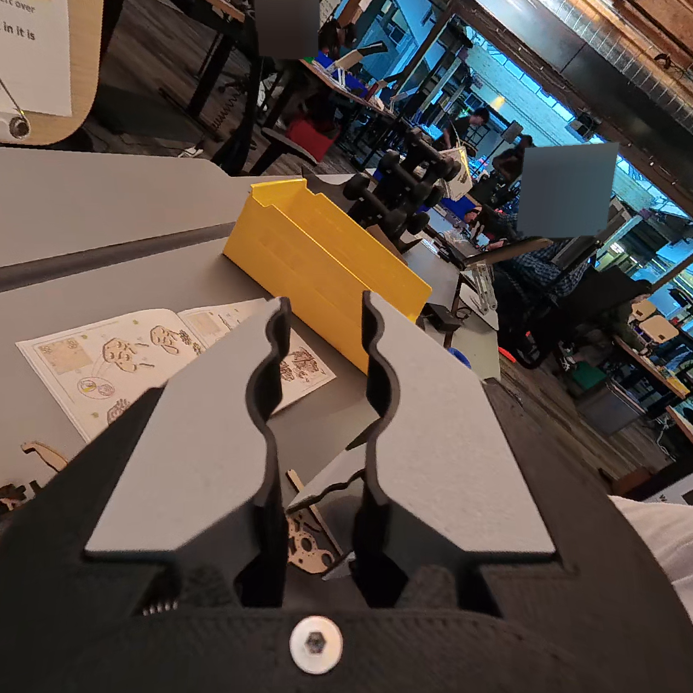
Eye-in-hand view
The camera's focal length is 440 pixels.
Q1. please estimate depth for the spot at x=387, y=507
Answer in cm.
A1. It's 7.1 centimeters away.

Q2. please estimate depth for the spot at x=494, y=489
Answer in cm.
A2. It's 7.4 centimeters away.

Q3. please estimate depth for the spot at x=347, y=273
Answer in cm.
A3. It's 54.3 centimeters away.

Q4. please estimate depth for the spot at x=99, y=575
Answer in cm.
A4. It's 6.1 centimeters away.

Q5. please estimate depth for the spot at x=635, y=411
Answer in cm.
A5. It's 407.0 centimeters away.

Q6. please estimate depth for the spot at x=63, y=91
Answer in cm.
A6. It's 27.2 centimeters away.

